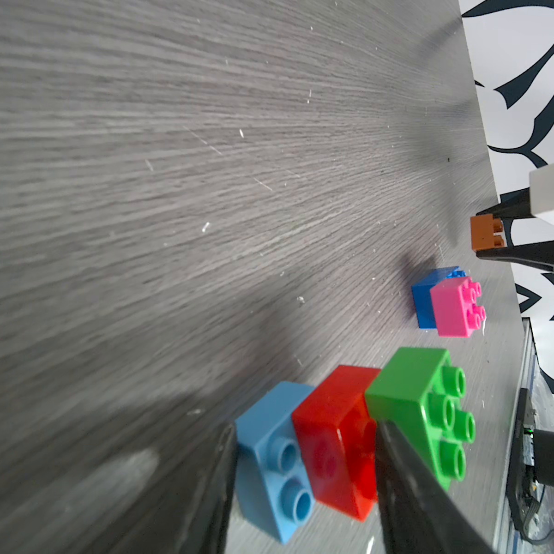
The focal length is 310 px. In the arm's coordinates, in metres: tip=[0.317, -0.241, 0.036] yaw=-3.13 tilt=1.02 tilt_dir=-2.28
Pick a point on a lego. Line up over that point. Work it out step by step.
Lego: pixel (335, 428)
Where the gripper would land: (295, 444)
Error right in the picture ≈ -0.002 m
Error up in the picture ≈ 0.007 m
Picture right, in the arm's axes = (cos(yaw), sin(yaw)) = (cos(-3.13), sin(-3.13)) = (-1.000, -0.012)
Picture up, in the arm's axes = (-sin(yaw), cos(yaw)) = (0.012, -1.000)
Move = error right × picture right + error up × picture up = -0.002 × (-1.000, -0.012) + 0.007 × (0.012, -1.000) = (0.002, -0.007) m
Goal = tip + move = (0.317, -0.241) + (0.002, -0.007) = (0.319, -0.248) m
Length of the move = √(0.002² + (-0.007)²) = 0.007 m
Lined up before the move (within 0.02 m)? 0.007 < 0.02, so yes
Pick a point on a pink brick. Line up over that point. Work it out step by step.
Pink brick: pixel (455, 293)
Where the gripper would land: (295, 444)
Error right in the picture ≈ 0.134 m
Error up in the picture ≈ 0.057 m
Picture right, in the arm's axes = (cos(yaw), sin(yaw)) = (cos(-3.13), sin(-3.13)) = (-1.000, -0.012)
Picture up, in the arm's axes = (-sin(yaw), cos(yaw)) = (0.012, -1.000)
Move = error right × picture right + error up × picture up = 0.134 × (-1.000, -0.012) + 0.057 × (0.012, -1.000) = (-0.133, -0.059) m
Goal = tip + move = (0.317, -0.241) + (-0.133, -0.059) = (0.184, -0.300) m
Length of the move = √((-0.133)² + (-0.059)²) = 0.145 m
Lined up before the move (within 0.02 m)? 0.145 ≥ 0.02, so no
